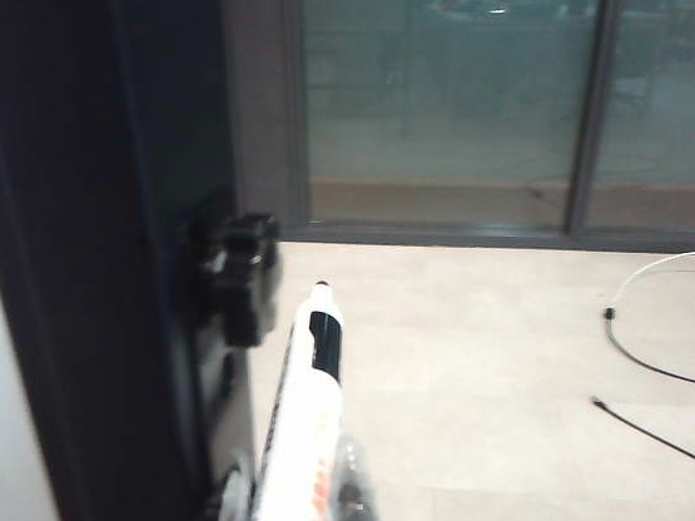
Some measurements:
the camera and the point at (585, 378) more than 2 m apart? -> No
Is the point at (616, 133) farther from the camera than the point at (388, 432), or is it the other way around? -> The point at (616, 133)
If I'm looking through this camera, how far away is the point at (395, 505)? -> Approximately 1.12 m
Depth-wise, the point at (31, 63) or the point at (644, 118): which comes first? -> The point at (31, 63)
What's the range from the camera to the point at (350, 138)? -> Approximately 2.08 m
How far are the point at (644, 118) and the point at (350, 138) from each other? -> Approximately 1.02 m
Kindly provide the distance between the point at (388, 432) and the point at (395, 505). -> Approximately 0.20 m
